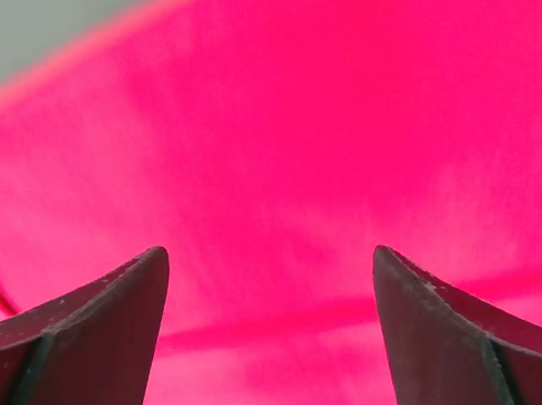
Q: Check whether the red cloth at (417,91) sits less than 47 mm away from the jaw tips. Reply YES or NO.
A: NO.
